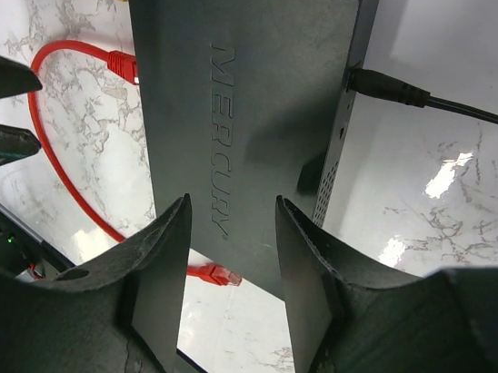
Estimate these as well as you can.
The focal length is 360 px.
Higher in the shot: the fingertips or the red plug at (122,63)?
the red plug at (122,63)
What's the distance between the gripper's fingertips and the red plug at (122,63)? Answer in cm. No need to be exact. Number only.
10
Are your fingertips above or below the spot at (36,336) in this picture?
above
